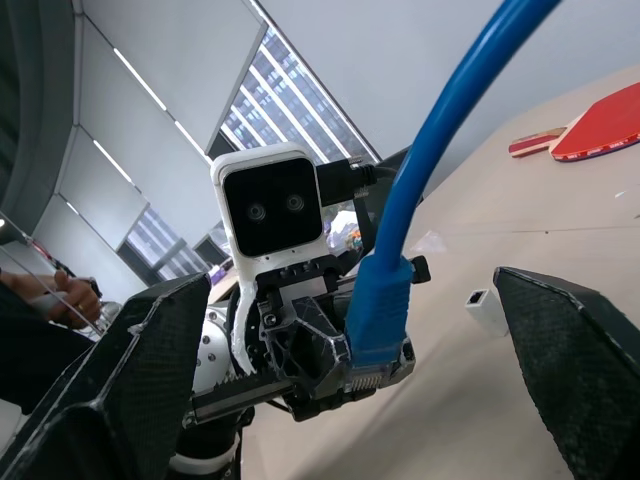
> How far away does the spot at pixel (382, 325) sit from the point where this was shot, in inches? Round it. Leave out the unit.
4
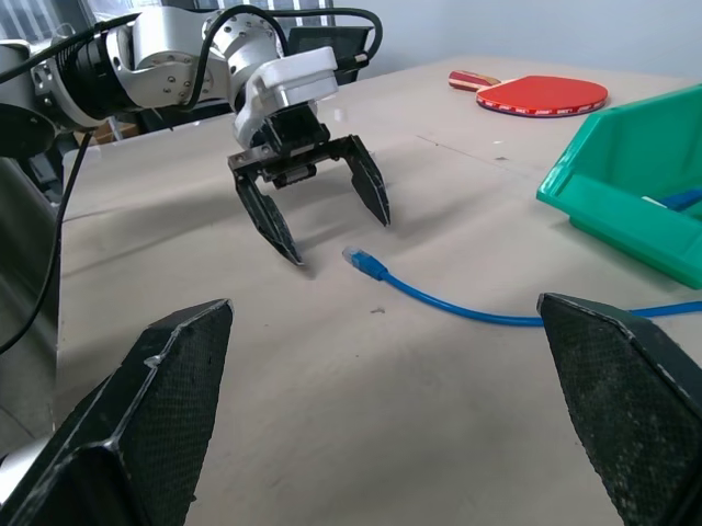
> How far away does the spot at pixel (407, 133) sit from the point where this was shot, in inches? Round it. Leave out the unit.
21
